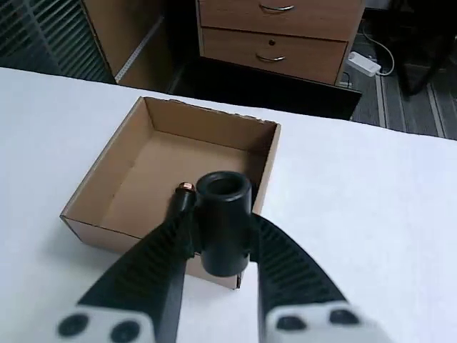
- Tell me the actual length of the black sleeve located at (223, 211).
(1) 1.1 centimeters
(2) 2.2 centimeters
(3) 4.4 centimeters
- 3
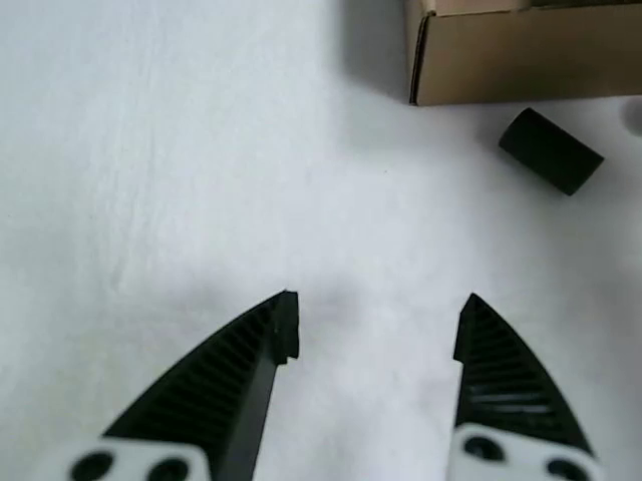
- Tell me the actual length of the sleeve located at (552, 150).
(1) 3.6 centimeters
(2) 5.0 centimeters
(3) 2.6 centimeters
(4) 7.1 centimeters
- 1
